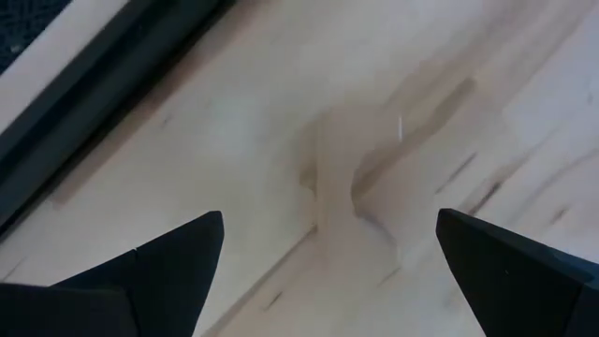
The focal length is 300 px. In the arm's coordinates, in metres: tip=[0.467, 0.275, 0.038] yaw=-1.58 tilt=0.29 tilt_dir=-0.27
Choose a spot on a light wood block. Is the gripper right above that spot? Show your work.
Light wood block: at (334, 191)
Where the gripper would land: (319, 207)
Gap right in the picture: about 0.008 m
Gap up in the picture: about 0.008 m
Picture right, in the arm's axes = (cos(yaw), sin(yaw)) = (cos(-1.58), sin(-1.58)) = (-0.009, -1.000)
Picture up, in the arm's axes = (-sin(yaw), cos(yaw)) = (1.000, -0.009)
Move = gap right * picture right + gap up * picture up = 0.008 * (-0.009, -1.000) + 0.008 * (1.000, -0.009) = (0.008, -0.008) m
Target = tip + move = (0.467, 0.275) + (0.008, -0.008) = (0.475, 0.267) m
Length of the move = sqrt(0.008^2 + (-0.008)^2) = 0.011 m
Lined up (within 0.02 m)? 0.011 < 0.02, so yes
